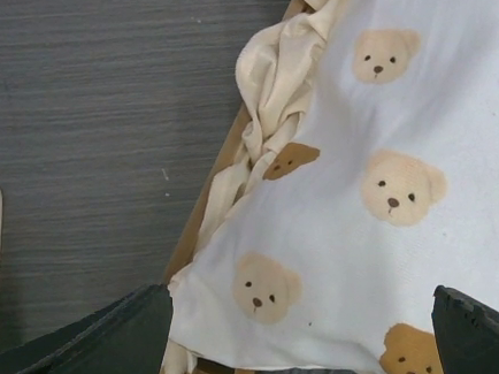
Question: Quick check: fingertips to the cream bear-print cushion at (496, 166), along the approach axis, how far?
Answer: 8.4 centimetres

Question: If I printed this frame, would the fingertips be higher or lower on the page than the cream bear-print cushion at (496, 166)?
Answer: lower

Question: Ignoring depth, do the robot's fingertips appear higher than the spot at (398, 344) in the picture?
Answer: yes

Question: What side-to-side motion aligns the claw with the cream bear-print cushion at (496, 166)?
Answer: 9.3 centimetres to the right

